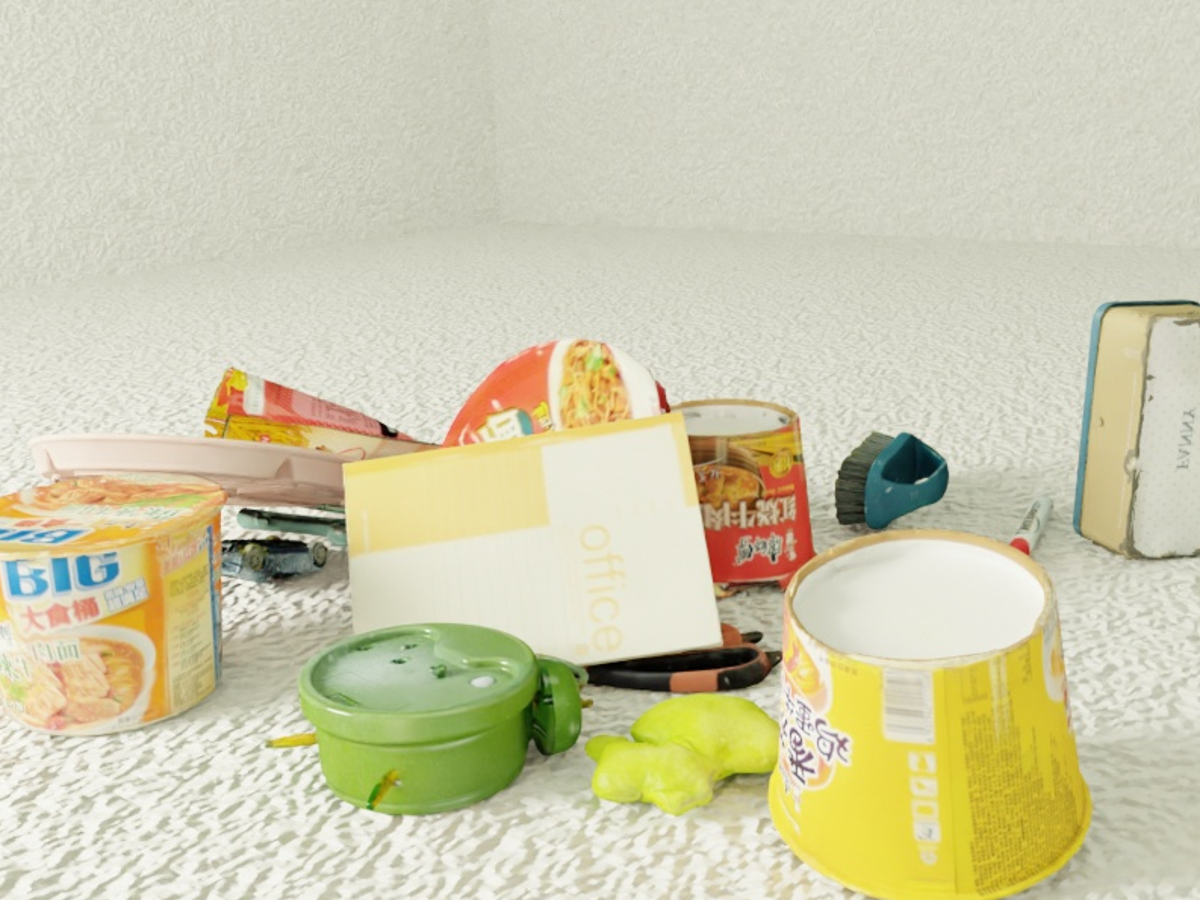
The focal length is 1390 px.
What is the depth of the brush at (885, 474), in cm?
105.1
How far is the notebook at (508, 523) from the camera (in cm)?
79.5
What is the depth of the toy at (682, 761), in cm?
66.9
